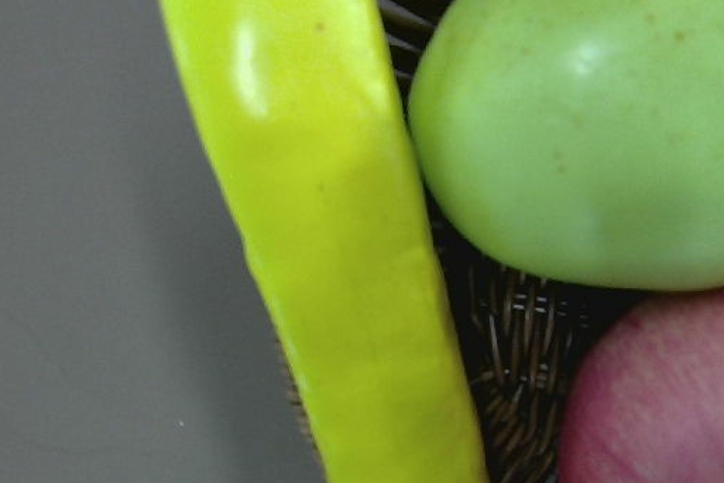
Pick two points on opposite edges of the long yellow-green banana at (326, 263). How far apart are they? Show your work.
Actual size ≈ 3.3 cm
Opposite edges: (256, 281), (430, 237)
Apparent size = √((430 - 256)² + (281 - 237)²) = 179 px
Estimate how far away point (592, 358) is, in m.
0.13
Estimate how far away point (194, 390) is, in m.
0.23
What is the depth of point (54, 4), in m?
0.19
